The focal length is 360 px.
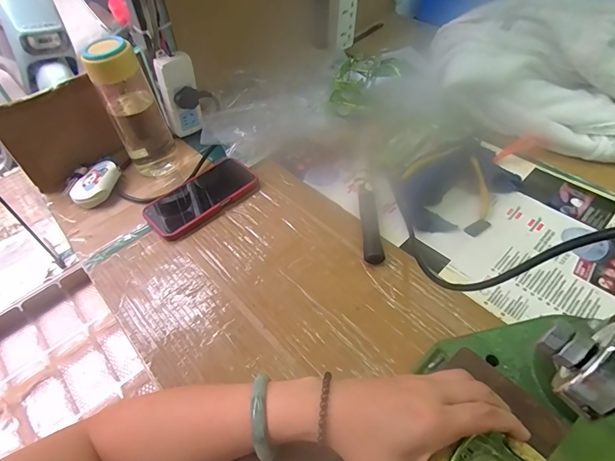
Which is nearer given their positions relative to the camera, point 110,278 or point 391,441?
point 391,441

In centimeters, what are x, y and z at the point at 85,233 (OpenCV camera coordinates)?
(-31.5, 0.5, 48.4)

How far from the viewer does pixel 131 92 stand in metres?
0.491

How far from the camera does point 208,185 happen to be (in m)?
0.723

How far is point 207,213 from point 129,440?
28.6cm

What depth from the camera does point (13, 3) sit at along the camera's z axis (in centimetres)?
188.3

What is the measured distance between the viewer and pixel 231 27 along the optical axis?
60.5cm

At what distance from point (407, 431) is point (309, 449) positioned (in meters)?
0.111

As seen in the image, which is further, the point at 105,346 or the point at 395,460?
the point at 105,346

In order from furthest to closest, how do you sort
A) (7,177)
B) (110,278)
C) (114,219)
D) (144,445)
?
(7,177) > (114,219) > (110,278) > (144,445)

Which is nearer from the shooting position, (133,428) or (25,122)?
(133,428)

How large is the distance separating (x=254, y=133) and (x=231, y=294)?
0.300 metres

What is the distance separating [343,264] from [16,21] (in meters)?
2.634

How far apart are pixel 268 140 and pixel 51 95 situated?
0.326 meters

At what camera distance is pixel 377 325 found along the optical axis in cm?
40.6

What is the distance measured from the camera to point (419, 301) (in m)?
0.425

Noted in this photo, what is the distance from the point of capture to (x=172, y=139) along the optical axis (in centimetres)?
58.0

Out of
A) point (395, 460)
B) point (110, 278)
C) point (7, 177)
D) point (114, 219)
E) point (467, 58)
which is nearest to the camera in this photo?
point (395, 460)

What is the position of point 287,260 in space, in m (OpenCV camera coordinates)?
(-0.027, 0.038, 0.457)

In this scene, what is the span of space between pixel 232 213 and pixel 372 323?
241 mm

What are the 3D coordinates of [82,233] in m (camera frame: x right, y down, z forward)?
(-0.322, 0.005, 0.486)

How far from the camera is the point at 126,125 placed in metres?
0.507

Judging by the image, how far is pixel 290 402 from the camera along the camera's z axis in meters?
0.281
